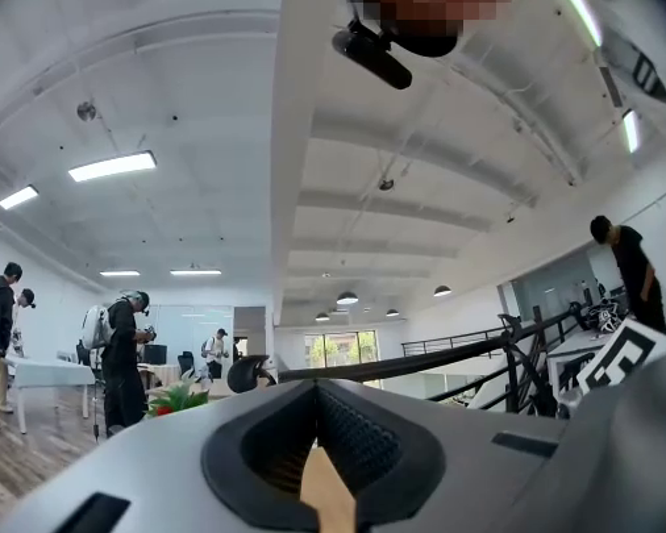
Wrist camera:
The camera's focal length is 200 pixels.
is the spot at pixel (219, 300) closer than 250 centimetres to the camera
Answer: no
How far away does the spot at pixel (400, 316) sit from the point where this was shot? A rough figure will do. Say it as you would aloud.
Answer: seven hundred fifteen centimetres
Compute the norm of the vector from the spot at pixel (406, 236) to the spot at pixel (219, 300). A rough figure will do. Say it as you would aloud.
Answer: five hundred thirty-five centimetres
closest to cam between the spot at pixel (416, 273) and the spot at pixel (406, 236)?
Answer: the spot at pixel (406, 236)
Is the spot at pixel (292, 304) further back in the scene than the spot at pixel (332, 148)?
Answer: yes
For this image, determine the depth of the spot at pixel (423, 344). A rough figure will do. Say it as you would aloud.
Answer: six hundred sixteen centimetres
